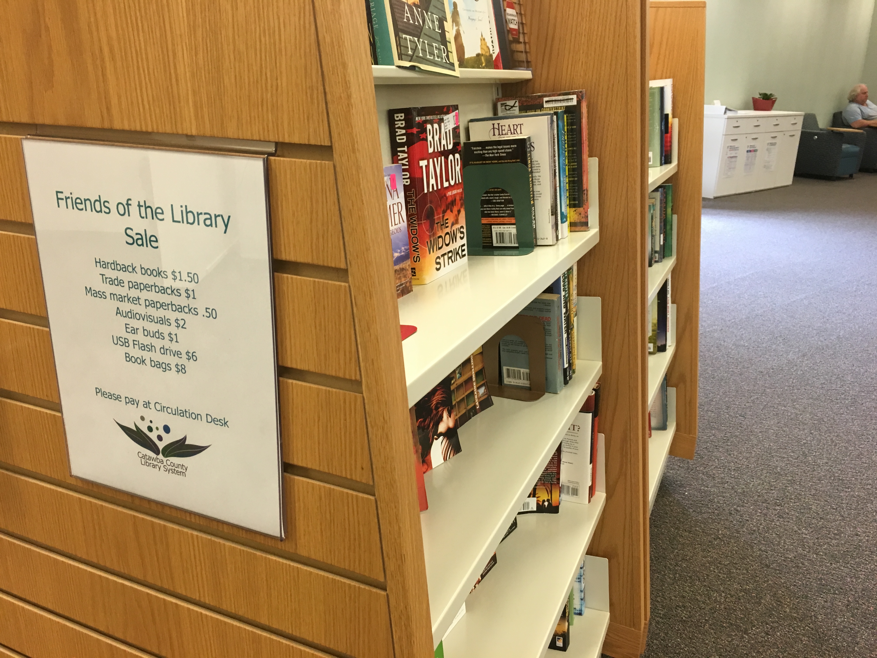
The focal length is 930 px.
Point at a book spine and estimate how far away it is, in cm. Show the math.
Position in the image: (566, 325)
Edges: (565, 272), (566, 384)
Apparent size = √((566 − 565)² + (384 − 272)²) = 112 px
Real size ≈ 20.4 cm
Distance = focal length × real size / apparent size = 930 × 20.4 / 112 = 169.4 cm
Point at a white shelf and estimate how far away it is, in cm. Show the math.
Position in the image: (494, 490)
Edges: (434, 641), (581, 361)
Apparent size = √((581 − 434)² + (641 − 361)²) = 316 px
Real size ≈ 48.6 cm
Distance = focal length × real size / apparent size = 930 × 48.6 / 316 = 143.0 cm
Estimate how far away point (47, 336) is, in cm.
114.7
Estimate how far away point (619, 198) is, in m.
1.69
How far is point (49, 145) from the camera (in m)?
1.05
